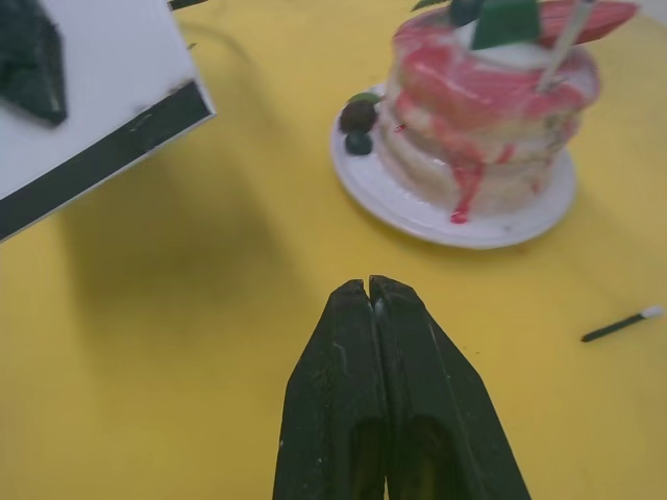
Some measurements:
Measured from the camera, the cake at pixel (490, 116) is 150 millimeters away.
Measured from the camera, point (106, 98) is 115 millimeters away.
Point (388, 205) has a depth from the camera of 188 millimeters.
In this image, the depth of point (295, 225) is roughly 192 millimeters.
